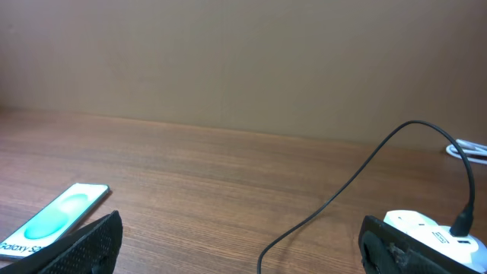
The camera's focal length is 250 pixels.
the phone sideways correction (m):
0.260 left
